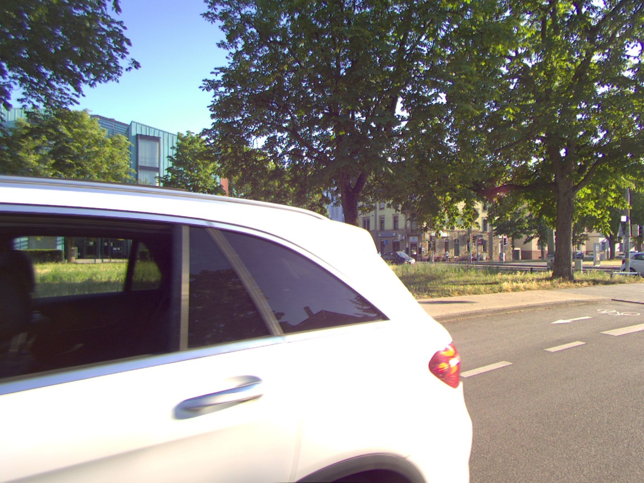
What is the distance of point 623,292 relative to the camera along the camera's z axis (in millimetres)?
11516

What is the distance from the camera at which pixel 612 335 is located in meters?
6.38

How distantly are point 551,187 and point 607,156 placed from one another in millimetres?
2064

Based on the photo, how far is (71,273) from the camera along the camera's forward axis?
7.01ft

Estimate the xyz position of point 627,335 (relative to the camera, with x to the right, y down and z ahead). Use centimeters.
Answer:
(485, 144, 629)

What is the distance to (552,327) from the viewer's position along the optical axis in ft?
22.1

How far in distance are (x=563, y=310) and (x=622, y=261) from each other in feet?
56.5

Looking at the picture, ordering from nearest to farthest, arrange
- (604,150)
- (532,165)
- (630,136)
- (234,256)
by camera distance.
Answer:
(234,256), (630,136), (604,150), (532,165)

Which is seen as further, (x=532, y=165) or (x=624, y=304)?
(x=532, y=165)

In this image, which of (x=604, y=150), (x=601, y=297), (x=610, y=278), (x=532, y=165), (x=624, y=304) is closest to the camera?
(x=624, y=304)

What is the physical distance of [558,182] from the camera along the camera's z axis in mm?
15227

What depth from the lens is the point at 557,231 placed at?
15296mm

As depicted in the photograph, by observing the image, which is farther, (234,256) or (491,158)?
(491,158)

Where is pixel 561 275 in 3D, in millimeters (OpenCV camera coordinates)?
(8947, 1244, 14816)

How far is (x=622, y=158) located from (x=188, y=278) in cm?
1716

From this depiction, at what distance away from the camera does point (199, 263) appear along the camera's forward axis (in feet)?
7.33

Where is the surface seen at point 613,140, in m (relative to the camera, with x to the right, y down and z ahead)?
(10.18, -3.39, 13.89)

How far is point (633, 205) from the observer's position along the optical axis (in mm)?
61974

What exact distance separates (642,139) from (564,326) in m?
11.7

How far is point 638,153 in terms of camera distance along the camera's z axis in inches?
575

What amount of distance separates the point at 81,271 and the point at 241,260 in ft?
2.94

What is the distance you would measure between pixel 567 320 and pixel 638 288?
764cm
